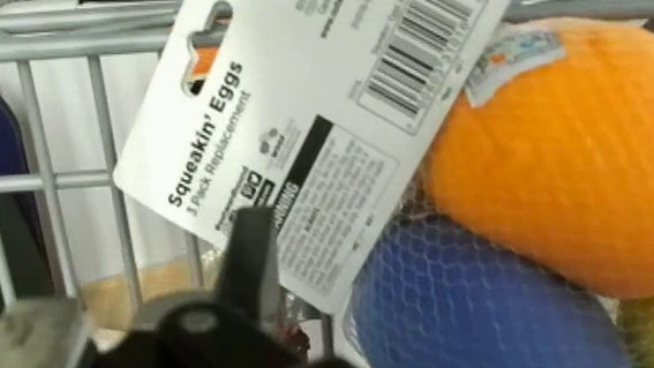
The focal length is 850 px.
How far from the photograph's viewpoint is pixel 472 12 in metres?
0.197

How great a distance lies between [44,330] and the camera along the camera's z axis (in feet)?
0.360

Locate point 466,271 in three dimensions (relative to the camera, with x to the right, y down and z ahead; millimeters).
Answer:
(35, 22, 213)

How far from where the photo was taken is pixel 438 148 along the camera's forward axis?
20.9 cm

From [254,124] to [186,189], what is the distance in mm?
29

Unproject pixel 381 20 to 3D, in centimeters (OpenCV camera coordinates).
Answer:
(1.3, -4.0, 20.5)

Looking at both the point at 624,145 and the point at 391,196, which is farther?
the point at 391,196

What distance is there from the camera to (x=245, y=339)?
0.112 metres

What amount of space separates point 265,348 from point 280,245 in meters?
0.122

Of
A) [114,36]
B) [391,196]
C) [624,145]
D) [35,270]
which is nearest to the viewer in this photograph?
[624,145]

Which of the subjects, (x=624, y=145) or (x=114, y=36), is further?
(x=114, y=36)

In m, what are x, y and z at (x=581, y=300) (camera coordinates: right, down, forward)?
(0.067, 0.031, 0.223)

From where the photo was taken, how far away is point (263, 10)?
8.42 inches

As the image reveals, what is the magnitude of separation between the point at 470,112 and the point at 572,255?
1.70 inches

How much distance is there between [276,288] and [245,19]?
0.309ft

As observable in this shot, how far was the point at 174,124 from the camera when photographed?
0.231m

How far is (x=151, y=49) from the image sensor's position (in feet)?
0.782

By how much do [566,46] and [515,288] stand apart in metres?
0.062

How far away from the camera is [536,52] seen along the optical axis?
0.197m

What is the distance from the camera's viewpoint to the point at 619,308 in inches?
9.07

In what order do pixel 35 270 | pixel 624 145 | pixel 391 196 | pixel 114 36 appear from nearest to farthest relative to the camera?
pixel 624 145, pixel 391 196, pixel 114 36, pixel 35 270

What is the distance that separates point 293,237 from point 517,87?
7.2 centimetres
